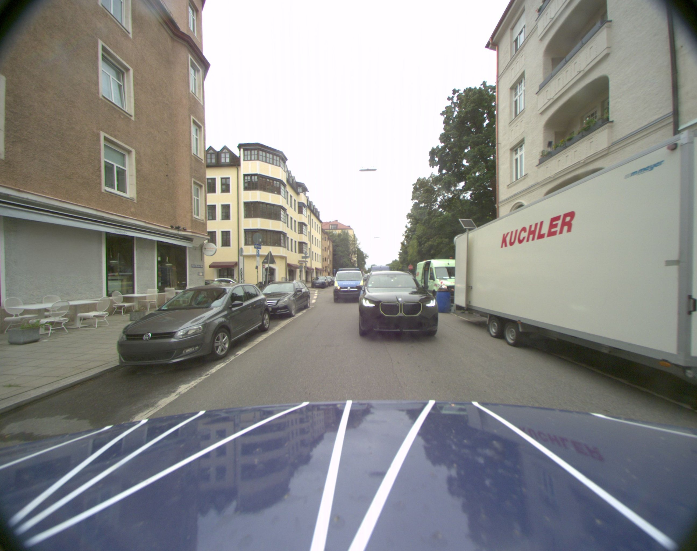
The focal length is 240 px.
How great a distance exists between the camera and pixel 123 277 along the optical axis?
10139 mm

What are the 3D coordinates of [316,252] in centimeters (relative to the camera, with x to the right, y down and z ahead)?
(-730, -569, 5403)

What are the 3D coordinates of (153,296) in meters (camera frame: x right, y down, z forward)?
(-8.50, 0.79, 10.61)

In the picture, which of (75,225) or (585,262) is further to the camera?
(75,225)

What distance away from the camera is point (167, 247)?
12823mm

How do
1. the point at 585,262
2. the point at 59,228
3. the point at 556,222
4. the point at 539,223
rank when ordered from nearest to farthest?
the point at 585,262
the point at 556,222
the point at 539,223
the point at 59,228

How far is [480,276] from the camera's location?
259 inches

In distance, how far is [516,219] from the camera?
16.4 feet

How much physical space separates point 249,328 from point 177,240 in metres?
9.34

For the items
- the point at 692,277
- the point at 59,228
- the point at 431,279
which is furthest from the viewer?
the point at 431,279

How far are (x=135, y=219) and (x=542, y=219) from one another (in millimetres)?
13782

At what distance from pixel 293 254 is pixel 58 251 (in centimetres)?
2853

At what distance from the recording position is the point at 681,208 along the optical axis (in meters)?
2.39

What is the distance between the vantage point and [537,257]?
172 inches

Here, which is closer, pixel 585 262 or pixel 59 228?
pixel 585 262

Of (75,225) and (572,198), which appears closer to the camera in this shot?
(572,198)

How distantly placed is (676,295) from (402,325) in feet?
12.5

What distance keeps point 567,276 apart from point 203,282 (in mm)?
16408

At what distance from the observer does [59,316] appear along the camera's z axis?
20.6 feet

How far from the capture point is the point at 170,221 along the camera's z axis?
1220 cm

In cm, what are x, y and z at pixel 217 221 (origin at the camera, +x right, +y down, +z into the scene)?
(-1574, -671, 2901)

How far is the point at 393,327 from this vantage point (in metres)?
5.51

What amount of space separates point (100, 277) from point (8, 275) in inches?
91.9
